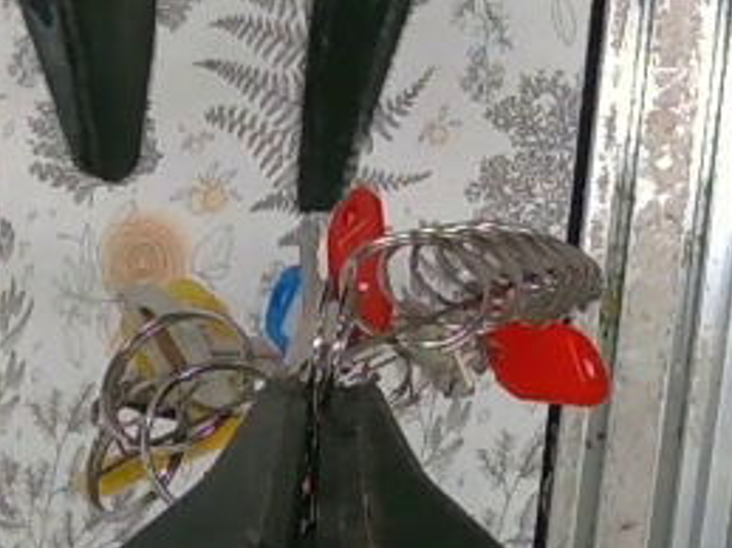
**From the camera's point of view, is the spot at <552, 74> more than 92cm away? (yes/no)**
No.

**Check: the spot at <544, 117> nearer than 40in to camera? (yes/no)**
Yes.

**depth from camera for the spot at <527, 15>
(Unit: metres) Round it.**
0.44m.

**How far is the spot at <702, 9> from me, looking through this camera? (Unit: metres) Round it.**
0.43m.

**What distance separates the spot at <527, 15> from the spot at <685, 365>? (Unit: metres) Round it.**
0.15m.

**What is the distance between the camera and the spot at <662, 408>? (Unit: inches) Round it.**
18in.

